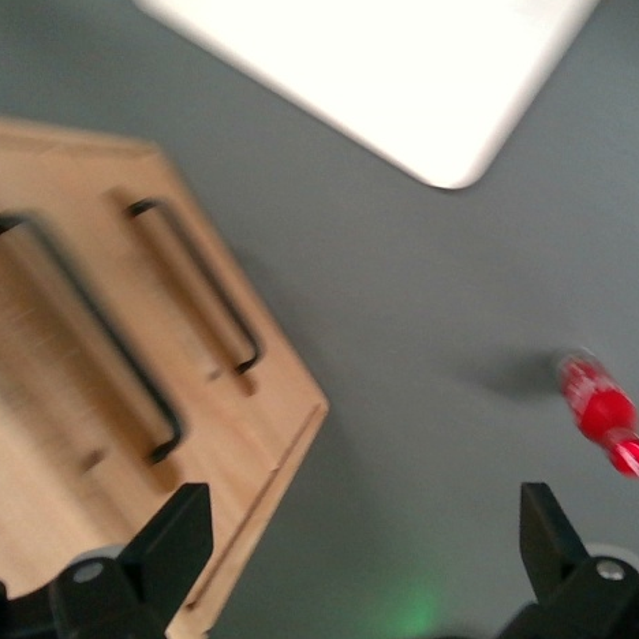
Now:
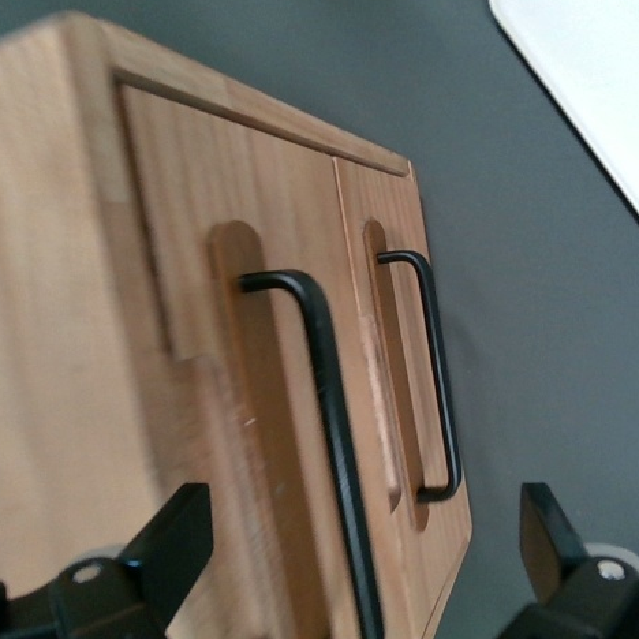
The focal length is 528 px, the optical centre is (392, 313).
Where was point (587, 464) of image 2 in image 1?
[378, 312]
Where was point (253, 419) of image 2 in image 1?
[35, 317]
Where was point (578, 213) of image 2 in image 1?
[287, 132]
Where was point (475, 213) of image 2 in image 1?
[217, 162]
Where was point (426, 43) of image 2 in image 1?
[120, 44]
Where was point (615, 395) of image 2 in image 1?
[372, 253]
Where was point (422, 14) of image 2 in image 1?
[106, 23]
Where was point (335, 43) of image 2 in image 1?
[48, 69]
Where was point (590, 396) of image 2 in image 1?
[357, 262]
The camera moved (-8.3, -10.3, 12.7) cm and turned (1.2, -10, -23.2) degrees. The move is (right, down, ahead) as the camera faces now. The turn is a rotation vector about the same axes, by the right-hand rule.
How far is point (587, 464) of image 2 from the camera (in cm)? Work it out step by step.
In image 1: (378, 312)
Lens distortion: small
Without the rotation = (378, 312) rotated by (-1.2, 10, 23.2) degrees = (468, 336)
Shift in y = 336 - 464 = -128 px
Pixels from centre = 336 - 313 = 23 px
Depth = (focal length × move down - pixels from centre × move ahead) / shift = (528 × (-10.3) - 23 × 12.7) / (-128) = (-5438.4 - 292.1) / (-128) = -5730.5 / (-128) = 44.8 cm
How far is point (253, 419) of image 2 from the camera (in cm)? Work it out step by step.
In image 1: (35, 317)
Lens distortion: small
Without the rotation = (35, 317) rotated by (-1.2, 10, 23.2) degrees = (177, 216)
Shift in y = 216 - 419 = -203 px
Pixels from centre = 216 - 313 = -97 px
Depth = (focal length × move down - pixels from centre × move ahead) / shift = (528 × (-10.3) - (-97) × 12.7) / (-203) = (-5438.4 - (-1231.9)) / (-203) = -4206.5 / (-203) = 20.7 cm
